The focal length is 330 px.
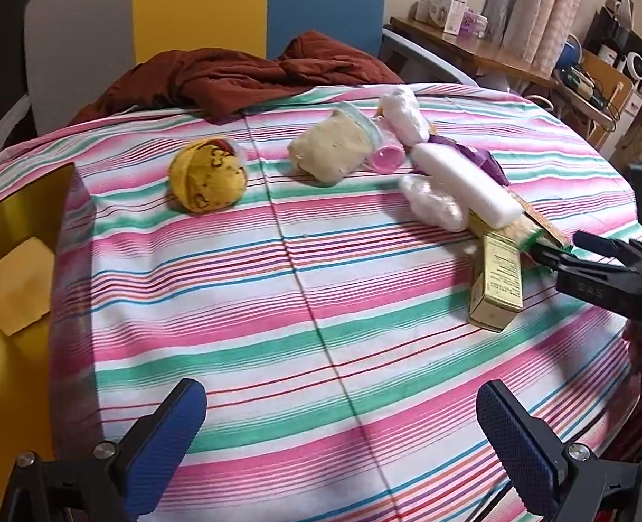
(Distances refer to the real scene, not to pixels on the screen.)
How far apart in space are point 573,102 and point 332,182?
1740 mm

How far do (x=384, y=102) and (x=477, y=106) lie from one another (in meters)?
0.303

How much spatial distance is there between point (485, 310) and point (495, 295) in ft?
0.042

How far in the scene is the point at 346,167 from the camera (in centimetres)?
27.6

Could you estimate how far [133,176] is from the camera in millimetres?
282

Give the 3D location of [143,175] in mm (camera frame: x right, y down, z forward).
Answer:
(-178, -89, 284)

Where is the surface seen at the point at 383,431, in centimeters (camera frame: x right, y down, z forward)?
(3.3, 9.1, 15.5)

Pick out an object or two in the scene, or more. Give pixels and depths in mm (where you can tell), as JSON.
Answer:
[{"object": "yellow block", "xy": [20, 291]}, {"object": "brown cloth", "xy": [237, 75], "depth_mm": 351}, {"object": "beige pouch", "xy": [332, 149], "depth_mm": 264}, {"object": "chair", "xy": [216, 11]}, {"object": "yellow pouch", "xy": [208, 175], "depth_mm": 221}]

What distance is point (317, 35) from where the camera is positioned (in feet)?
1.975

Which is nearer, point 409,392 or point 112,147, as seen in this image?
point 409,392

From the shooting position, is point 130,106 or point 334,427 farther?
point 130,106

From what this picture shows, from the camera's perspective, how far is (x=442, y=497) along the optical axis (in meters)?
0.130

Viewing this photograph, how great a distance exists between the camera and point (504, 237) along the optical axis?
225 mm

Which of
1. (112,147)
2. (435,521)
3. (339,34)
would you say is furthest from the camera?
(339,34)

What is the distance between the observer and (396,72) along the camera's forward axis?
1.229 m

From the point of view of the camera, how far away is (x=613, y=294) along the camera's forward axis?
15.1cm

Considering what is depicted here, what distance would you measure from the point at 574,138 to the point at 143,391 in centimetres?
86.0

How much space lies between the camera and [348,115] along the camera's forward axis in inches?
10.49
